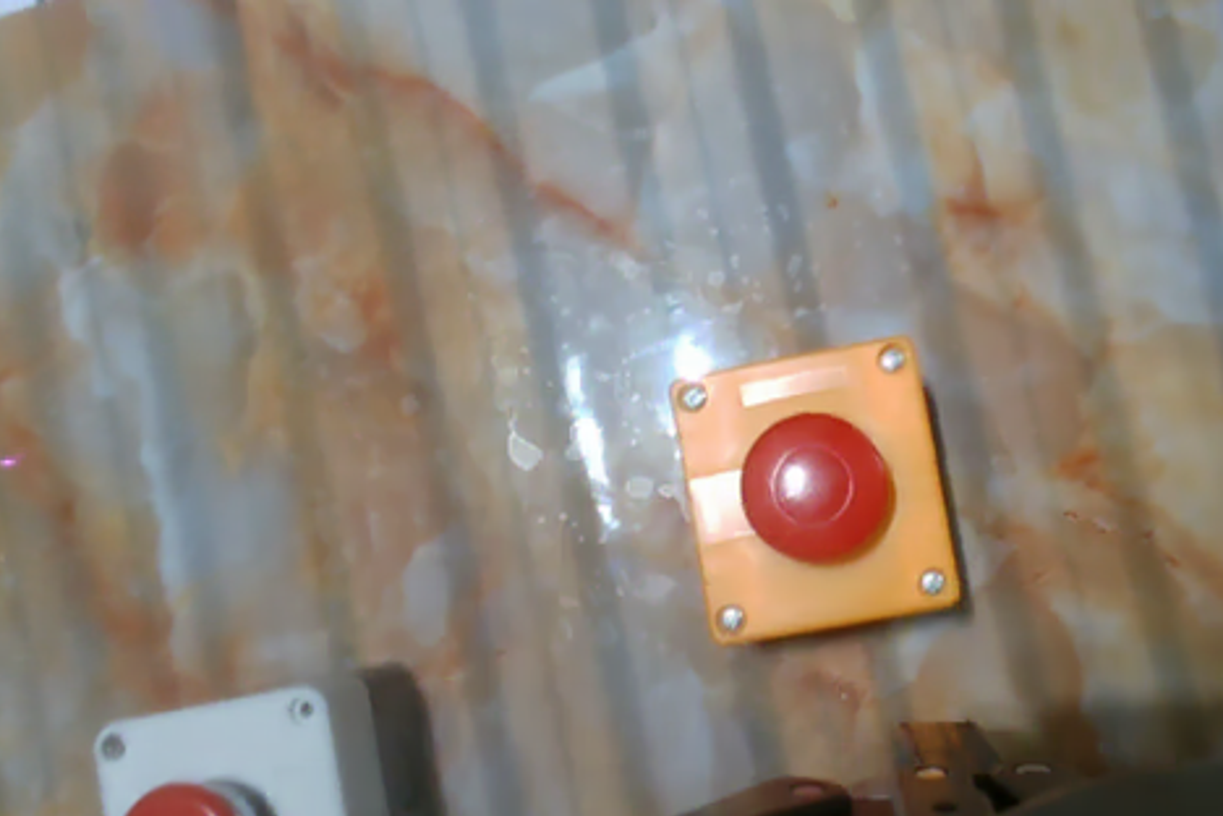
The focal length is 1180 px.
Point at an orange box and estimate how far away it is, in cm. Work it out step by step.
Position in the image: (774, 597)
Opposite edges: (790, 359), (839, 627)
Span in pixels = sqrt((839 - 790)**2 + (627 - 359)**2) = 272 px
Real span ~ 7.8 cm
Depth = focal length * real span / span in pixels = 1180 * 7.8 / 272 = 33.8 cm
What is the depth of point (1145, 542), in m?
0.39
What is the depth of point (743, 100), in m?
0.41
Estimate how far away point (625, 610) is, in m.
0.40
